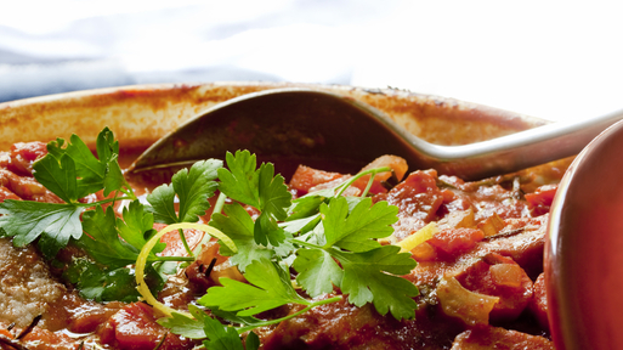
| real distance the green parsley leaf near <256, 292> to pixel <64, 185> | 6.8 centimeters |
| camera depth of the green parsley leaf near <256, 292> | 24.9 centimeters |
| pixel <575, 343> range from camera | 19.2 centimeters |
